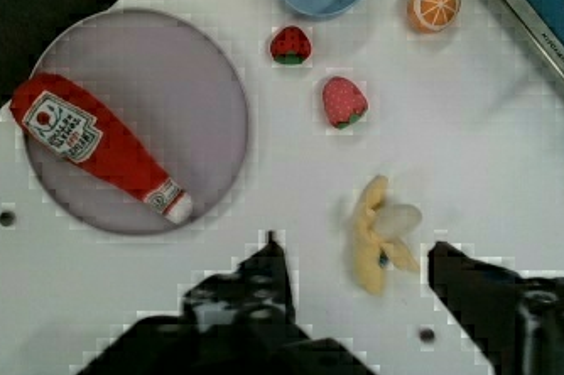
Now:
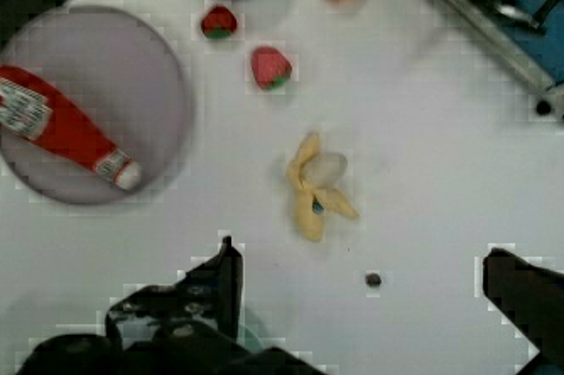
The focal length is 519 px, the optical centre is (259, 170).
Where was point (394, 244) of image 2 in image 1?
[304, 190]
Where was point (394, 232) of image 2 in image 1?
[305, 177]
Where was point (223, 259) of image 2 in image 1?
on the gripper
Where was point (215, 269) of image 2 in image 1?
on the gripper
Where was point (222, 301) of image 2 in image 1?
on the gripper
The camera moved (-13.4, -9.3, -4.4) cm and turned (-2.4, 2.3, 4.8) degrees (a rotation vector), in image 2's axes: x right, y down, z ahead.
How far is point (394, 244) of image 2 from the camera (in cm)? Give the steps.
Same point in image 1: (304, 190)
Lens distortion: small
Corrected for the turn = (304, 190) rotated by (2.4, -2.3, -4.8) degrees = (284, 165)
Shift in x = 284 - 394 = -110 px
Pixels from centre = 284 - 259 = 25 px
Depth = (focal length · move right - pixels from centre · move ahead) / shift = (519 · (-13.4) - 25 · (-4.4)) / (-110) = (-6954.6 - (-110)) / (-110) = -6844.6 / (-110) = 62.2 cm
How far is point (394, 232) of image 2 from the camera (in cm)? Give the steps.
Same point in image 1: (305, 177)
Lens distortion: small
Corrected for the turn = (305, 177) rotated by (2.4, -2.3, -4.8) degrees = (284, 152)
Shift in x = 284 - 394 = -110 px
Pixels from centre = 284 - 259 = 25 px
Depth = (focal length · move right - pixels from centre · move ahead) / shift = (519 · (-13.4) - 25 · (-4.4)) / (-110) = (-6954.6 - (-110)) / (-110) = -6844.6 / (-110) = 62.2 cm
